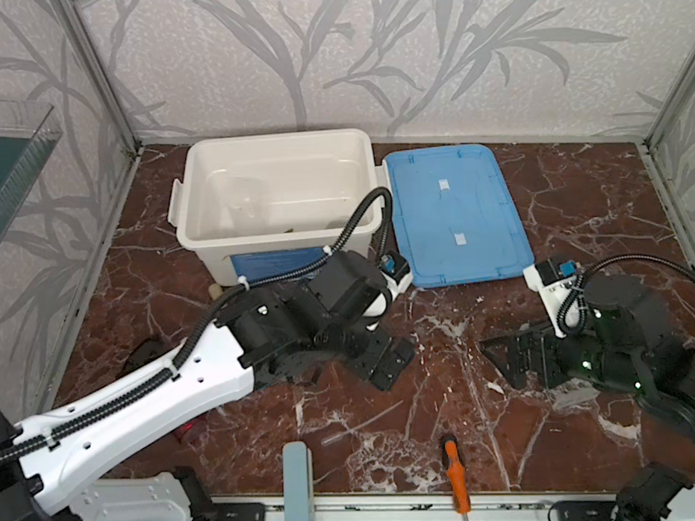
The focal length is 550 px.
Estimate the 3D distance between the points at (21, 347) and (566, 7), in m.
1.13
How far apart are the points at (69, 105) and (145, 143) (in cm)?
22.1
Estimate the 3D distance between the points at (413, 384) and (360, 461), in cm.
14.4
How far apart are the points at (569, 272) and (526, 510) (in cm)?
38.9
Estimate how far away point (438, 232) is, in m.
1.08
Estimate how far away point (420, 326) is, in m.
0.96
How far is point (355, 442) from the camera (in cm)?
83.1
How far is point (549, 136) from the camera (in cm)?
128.3
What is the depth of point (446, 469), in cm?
79.2
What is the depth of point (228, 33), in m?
1.07
